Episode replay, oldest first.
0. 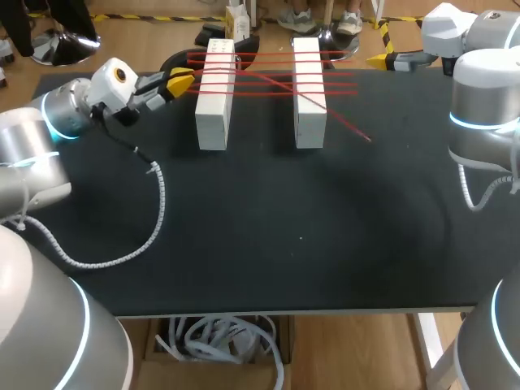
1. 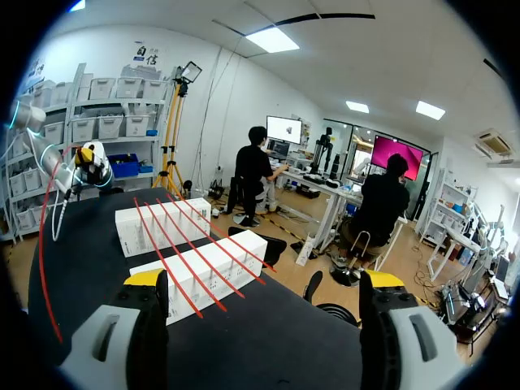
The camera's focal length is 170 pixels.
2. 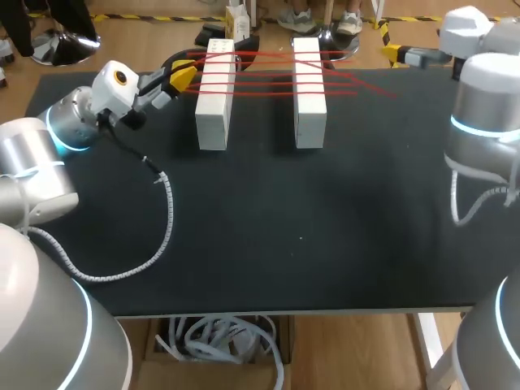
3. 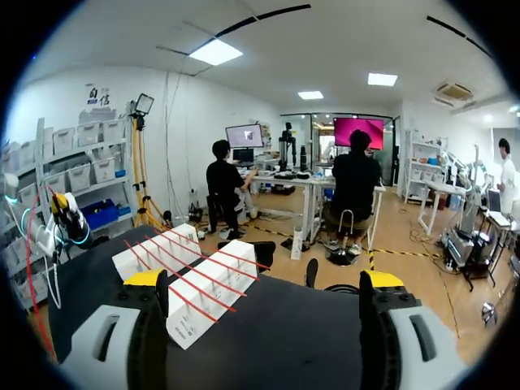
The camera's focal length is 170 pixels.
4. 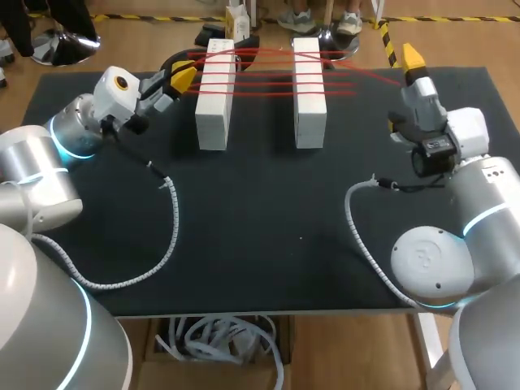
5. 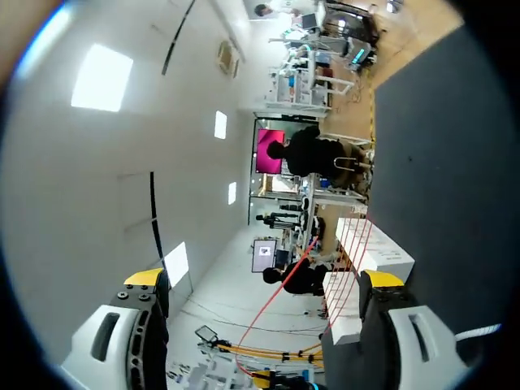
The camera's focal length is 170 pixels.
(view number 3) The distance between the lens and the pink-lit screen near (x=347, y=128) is 5.6 ft.
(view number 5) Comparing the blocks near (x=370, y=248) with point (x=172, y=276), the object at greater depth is point (x=172, y=276).
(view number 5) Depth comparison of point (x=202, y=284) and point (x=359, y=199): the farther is point (x=202, y=284).
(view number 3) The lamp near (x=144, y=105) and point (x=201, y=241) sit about 5.9 ft from each other.
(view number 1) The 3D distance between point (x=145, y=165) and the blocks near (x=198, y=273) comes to 6.5 ft.
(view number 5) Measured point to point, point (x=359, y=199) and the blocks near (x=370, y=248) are 6.6 ft apart.
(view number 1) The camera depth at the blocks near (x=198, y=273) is 0.8 ft.
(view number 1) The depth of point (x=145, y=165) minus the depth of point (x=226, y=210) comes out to -1.9 ft.
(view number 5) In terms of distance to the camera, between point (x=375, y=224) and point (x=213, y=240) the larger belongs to point (x=213, y=240).
